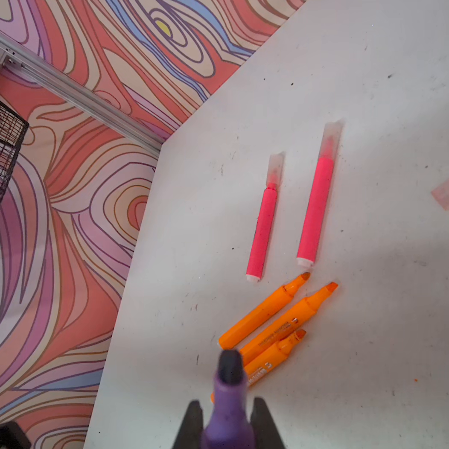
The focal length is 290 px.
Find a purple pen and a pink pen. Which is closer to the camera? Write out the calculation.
Purple pen: pixel (226, 441), depth ~ 6.9 cm
Pink pen: pixel (314, 215), depth ~ 25.7 cm
Comparison: 6.9 < 25.7
Closer: purple pen
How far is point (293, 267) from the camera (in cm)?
27.0
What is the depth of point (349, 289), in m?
0.220
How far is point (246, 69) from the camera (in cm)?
49.3
